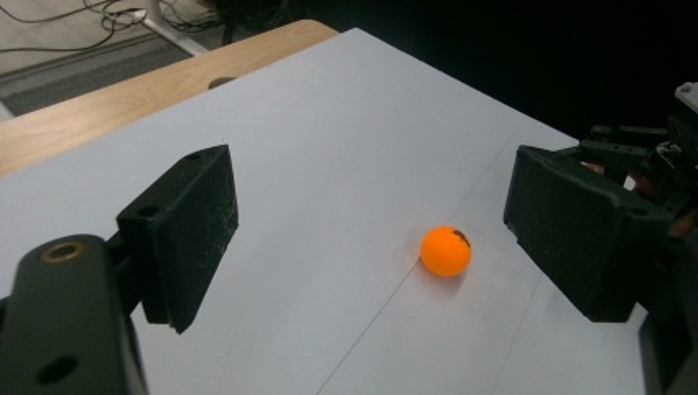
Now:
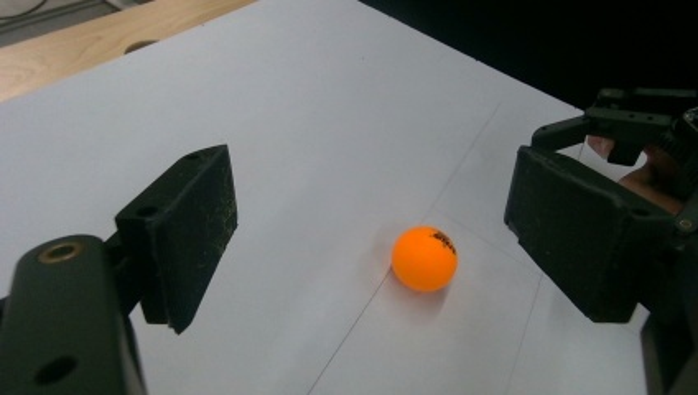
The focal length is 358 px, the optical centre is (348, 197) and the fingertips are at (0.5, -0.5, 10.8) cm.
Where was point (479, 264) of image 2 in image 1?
[490, 261]
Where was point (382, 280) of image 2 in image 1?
[412, 267]
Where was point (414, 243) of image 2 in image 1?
[438, 238]
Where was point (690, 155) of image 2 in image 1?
[661, 179]
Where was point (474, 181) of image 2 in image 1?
[488, 197]
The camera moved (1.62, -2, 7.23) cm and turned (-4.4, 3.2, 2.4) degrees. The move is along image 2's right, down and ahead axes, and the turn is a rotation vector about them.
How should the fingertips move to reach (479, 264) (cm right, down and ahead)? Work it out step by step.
In image 1: (490, 261)
Lens distortion: small
With the camera's turn undone = (490, 261) rotated by (4.4, -3.2, -2.4) degrees = (468, 227)
Disparity in y = 227 - 264 = -37 px
Pixels from centre = 227 - 197 = 30 px
Depth = (focal length * move down - pixels from centre * move ahead) / disparity = (358 * (-2) - 30 * 7.23) / (-37) = (-716 - 216.9) / (-37) = -932.9 / (-37) = 25.2 cm
Right of the camera = (x - centre x) * depth / focal length = (479 - 348) * 25.2 / 358 = 9.2 cm
Down from the camera = (y - centre y) * depth / focal length = (264 - 197) * 25.2 / 358 = 4.7 cm
From the fingertips = (right, down, depth) - fingertips = (9.2, 4.7, 25.2) - (0.5, -0.5, 10.8) = (8.7, 5.2, 14.4) cm
Between the fingers? no
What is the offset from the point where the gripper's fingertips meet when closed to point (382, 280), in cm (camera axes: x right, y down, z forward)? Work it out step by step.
In image 1: (412, 267)
Lens distortion: small
With the camera's turn undone = (412, 267) rotated by (4.4, -3.2, -2.4) degrees = (393, 236)
Disparity in y = 236 - 280 = -44 px
Pixels from centre = 236 - 197 = 39 px
Depth = (focal length * move down - pixels from centre * move ahead) / disparity = (358 * (-2) - 39 * 7.23) / (-44) = (-716 - 281.97) / (-44) = -997.97 / (-44) = 22.7 cm
Right of the camera = (x - centre x) * depth / focal length = (382 - 348) * 22.7 / 358 = 2.2 cm
Down from the camera = (y - centre y) * depth / focal length = (280 - 197) * 22.7 / 358 = 5.3 cm
From the fingertips = (right, down, depth) - fingertips = (2.2, 5.3, 22.7) - (0.5, -0.5, 10.8) = (1.7, 5.8, 11.9) cm
Between the fingers? no
